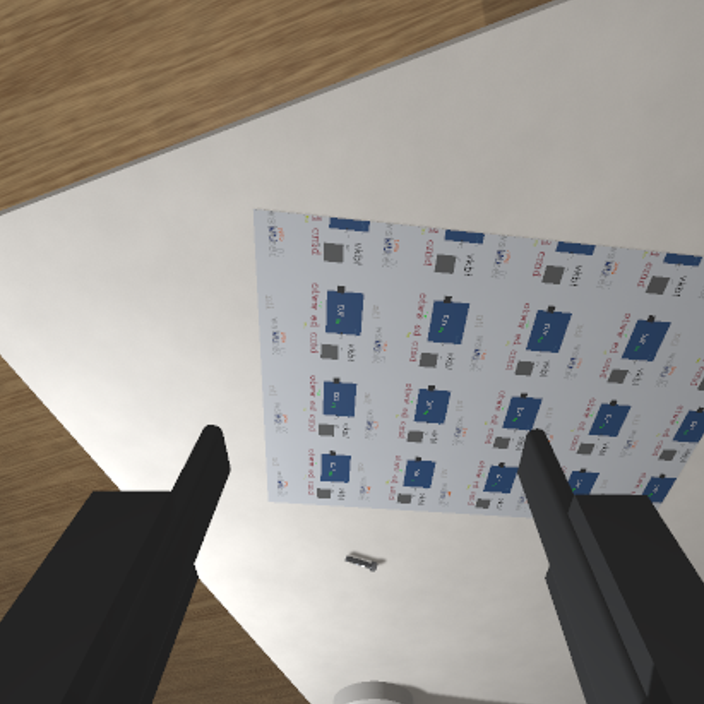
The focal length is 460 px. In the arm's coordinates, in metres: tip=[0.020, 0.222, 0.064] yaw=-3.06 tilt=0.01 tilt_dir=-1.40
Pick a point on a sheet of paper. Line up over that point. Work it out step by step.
Sheet of paper: at (487, 360)
Where the gripper would land: (378, 270)
Gap right in the image ~ 0.067 m
Gap up in the image ~ -0.055 m
Image right, in the arm's axes = (cos(yaw), sin(yaw)) = (cos(-3.06), sin(-3.06)) = (-0.997, -0.082)
Image up, in the arm's axes = (-sin(yaw), cos(yaw)) = (0.082, -0.997)
Move = gap right * image right + gap up * image up = 0.067 * (-0.997, -0.082) + (-0.055) * (0.082, -0.997) = (-0.071, 0.049) m
Target = tip + move = (0.020, 0.222) + (-0.071, 0.049) = (-0.051, 0.271) m
Distance to move = sqrt((-0.071)**2 + 0.049**2) = 0.086 m
Lined up before the move (within 0.02 m)? 0.086 >= 0.02, so no
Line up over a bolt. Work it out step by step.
Bolt: at (362, 562)
Where the gripper would land: (378, 270)
Gap right in the image ~ -0.010 m
Gap up in the image ~ -0.244 m
Image right, in the arm's axes = (cos(yaw), sin(yaw)) = (cos(-3.06), sin(-3.06)) = (-0.997, -0.082)
Image up, in the arm's axes = (-sin(yaw), cos(yaw)) = (0.082, -0.997)
Move = gap right * image right + gap up * image up = -0.010 * (-0.997, -0.082) + (-0.244) * (0.082, -0.997) = (-0.010, 0.244) m
Target = tip + move = (0.020, 0.222) + (-0.010, 0.244) = (0.010, 0.466) m
Distance to move = sqrt((-0.010)**2 + 0.244**2) = 0.244 m
Lined up before the move (within 0.02 m)? 0.244 >= 0.02, so no
